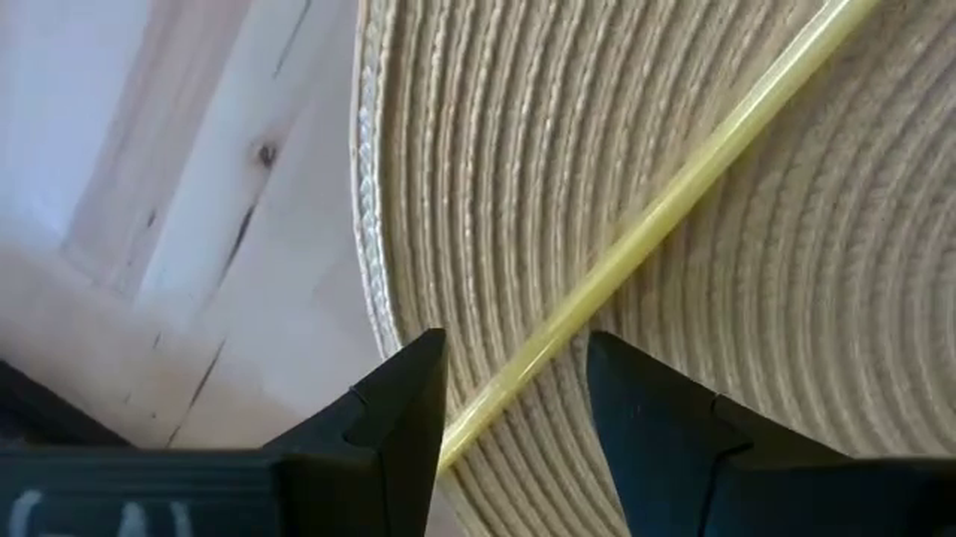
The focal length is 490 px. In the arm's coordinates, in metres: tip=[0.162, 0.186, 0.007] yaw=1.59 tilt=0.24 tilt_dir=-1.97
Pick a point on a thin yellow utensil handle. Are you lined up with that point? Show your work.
Thin yellow utensil handle: at (672, 211)
Going straight down, the gripper lands at: (531, 340)
Error right in the picture ≈ 0.030 m
Error up in the picture ≈ 0.032 m
Picture right, in the arm's axes = (cos(yaw), sin(yaw)) = (cos(1.59), sin(1.59)) = (-0.019, 1.000)
Picture up, in the arm's axes = (-sin(yaw), cos(yaw)) = (-1.000, -0.019)
Move = error right · picture right + error up · picture up = 0.030 · (-0.019, 1.000) + 0.032 · (-1.000, -0.019) = (-0.033, 0.029) m
Target = tip + move = (0.162, 0.186) + (-0.033, 0.029) = (0.129, 0.215) m
Length of the move = √((-0.033)² + 0.029²) = 0.044 m
Lined up (within 0.02 m)? 0.044 ≥ 0.02, so no
